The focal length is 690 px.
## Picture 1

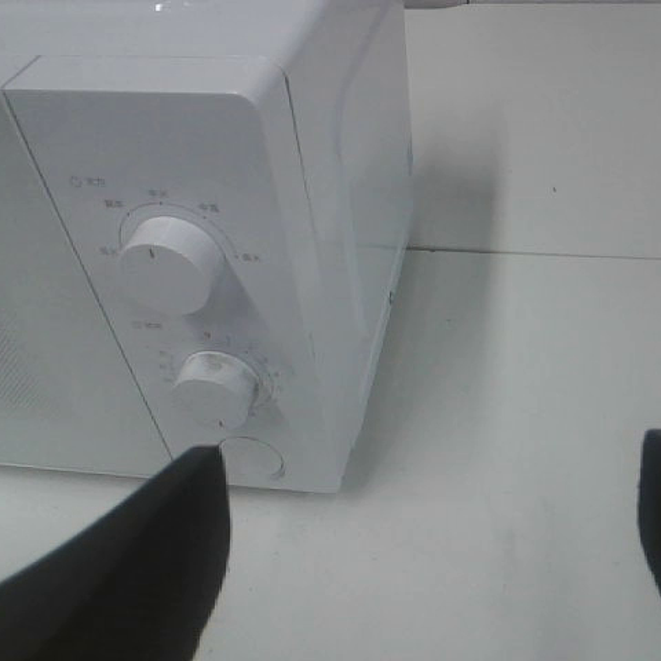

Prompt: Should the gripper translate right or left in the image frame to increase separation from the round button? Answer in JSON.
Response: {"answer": "right"}

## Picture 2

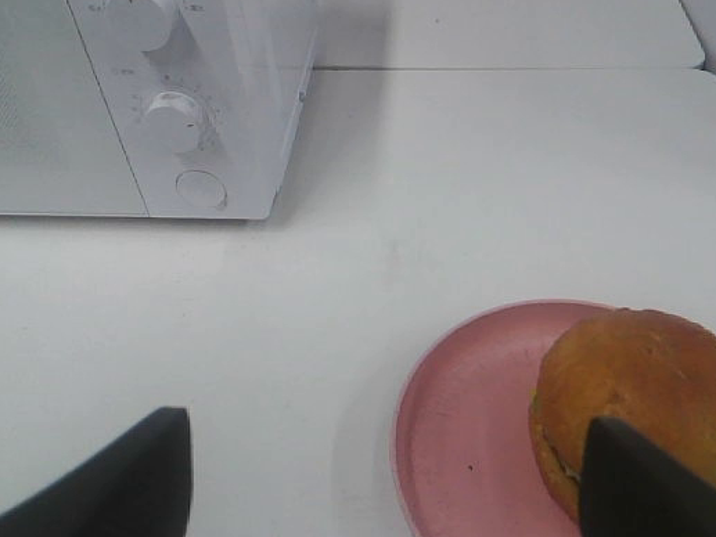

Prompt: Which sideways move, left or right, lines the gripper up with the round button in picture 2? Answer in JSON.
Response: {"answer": "left"}

